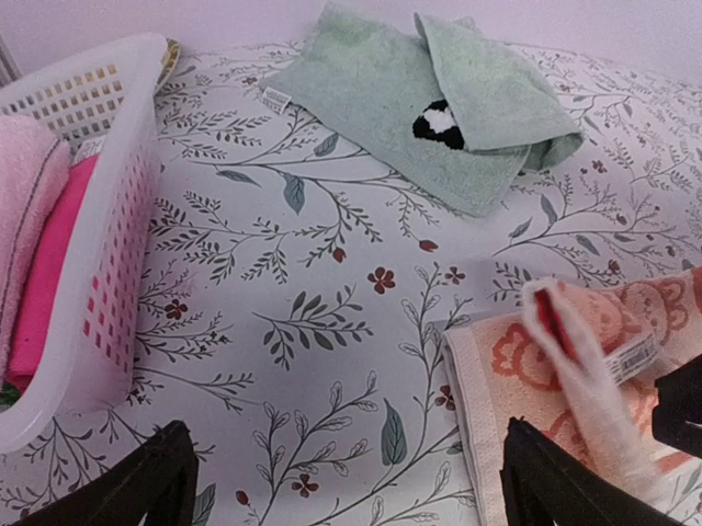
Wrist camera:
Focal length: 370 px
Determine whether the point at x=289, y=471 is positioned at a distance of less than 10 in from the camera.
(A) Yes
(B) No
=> (A) Yes
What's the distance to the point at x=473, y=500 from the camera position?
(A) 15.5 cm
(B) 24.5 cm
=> (A) 15.5 cm
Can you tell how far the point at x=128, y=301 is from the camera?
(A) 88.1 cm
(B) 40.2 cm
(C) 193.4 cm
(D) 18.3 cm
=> (D) 18.3 cm
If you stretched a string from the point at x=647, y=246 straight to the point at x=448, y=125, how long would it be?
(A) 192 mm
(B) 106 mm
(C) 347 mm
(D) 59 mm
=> (A) 192 mm
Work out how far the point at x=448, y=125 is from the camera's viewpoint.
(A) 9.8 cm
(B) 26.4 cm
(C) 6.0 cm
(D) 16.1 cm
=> (B) 26.4 cm
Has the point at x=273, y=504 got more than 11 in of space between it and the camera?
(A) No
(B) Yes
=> (A) No
